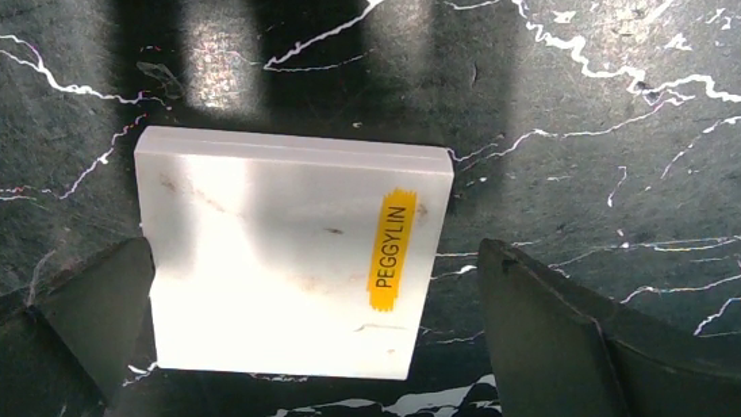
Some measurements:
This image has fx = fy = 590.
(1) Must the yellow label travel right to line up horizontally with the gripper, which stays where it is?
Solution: no
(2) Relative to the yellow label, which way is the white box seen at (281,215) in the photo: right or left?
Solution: left
